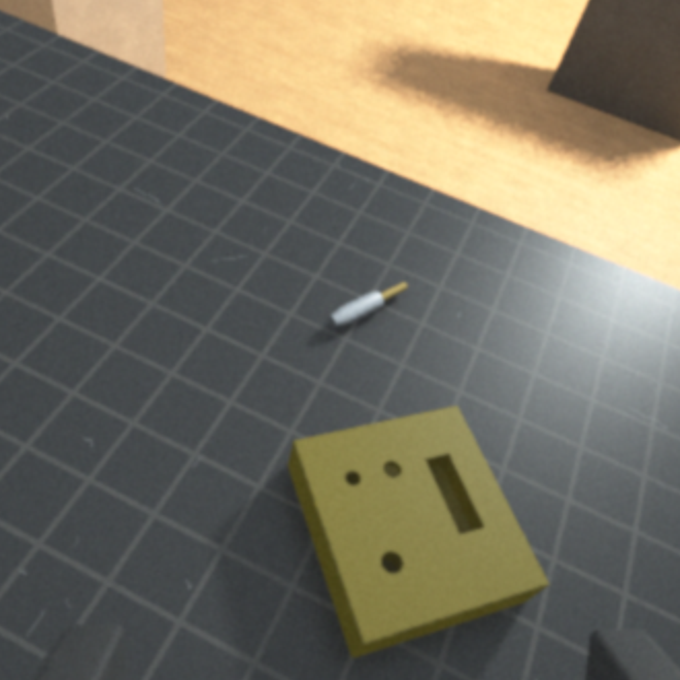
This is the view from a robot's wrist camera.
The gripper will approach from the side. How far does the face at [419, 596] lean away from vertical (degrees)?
approx. 90 deg
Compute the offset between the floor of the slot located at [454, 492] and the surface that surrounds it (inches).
approx. 0.4 inches
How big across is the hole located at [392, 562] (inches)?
approx. 0.3 inches
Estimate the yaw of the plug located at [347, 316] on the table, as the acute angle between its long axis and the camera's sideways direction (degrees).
approx. 38 deg
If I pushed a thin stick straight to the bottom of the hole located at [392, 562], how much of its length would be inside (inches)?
approx. 0.3 inches
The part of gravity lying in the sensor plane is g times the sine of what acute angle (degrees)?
approx. 40 deg
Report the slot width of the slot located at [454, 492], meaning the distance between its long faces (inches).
approx. 0.4 inches
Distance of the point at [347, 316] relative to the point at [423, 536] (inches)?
approx. 4.3 inches
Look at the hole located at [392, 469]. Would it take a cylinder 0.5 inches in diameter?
no
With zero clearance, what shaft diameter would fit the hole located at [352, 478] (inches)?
approx. 0.2 inches
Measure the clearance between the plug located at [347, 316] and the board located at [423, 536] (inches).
approx. 2.3 inches
